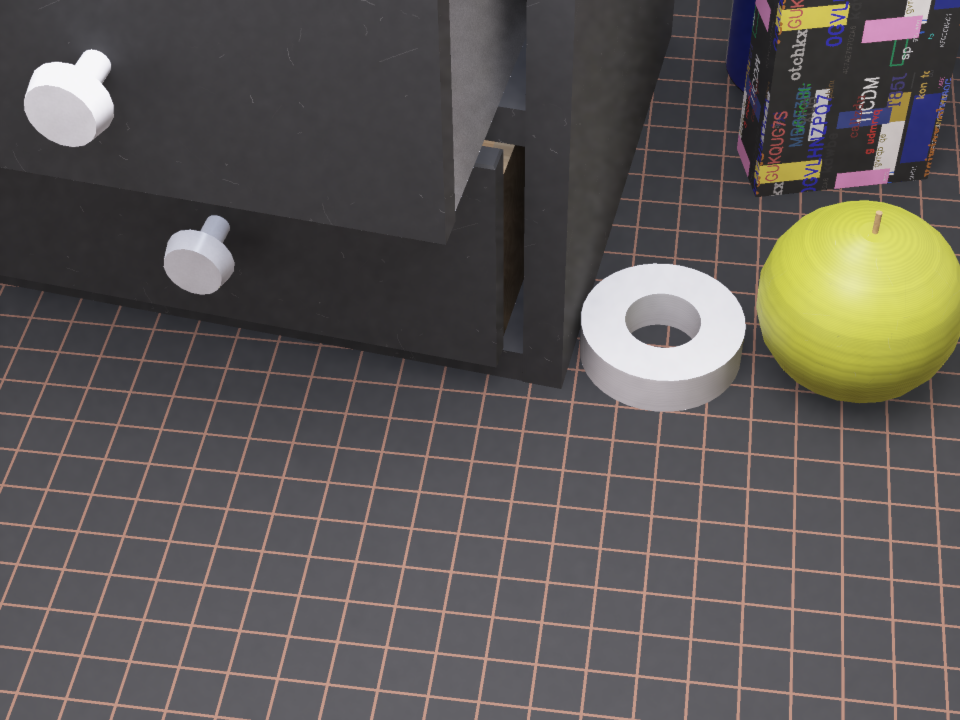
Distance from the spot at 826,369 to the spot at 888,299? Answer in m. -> Roughly 0.038 m.
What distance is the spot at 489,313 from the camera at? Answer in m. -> Roughly 0.679 m.
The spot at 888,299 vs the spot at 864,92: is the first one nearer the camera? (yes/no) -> Yes.
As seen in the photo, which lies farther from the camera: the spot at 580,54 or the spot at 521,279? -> The spot at 521,279.
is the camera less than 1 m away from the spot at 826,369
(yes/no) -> Yes.
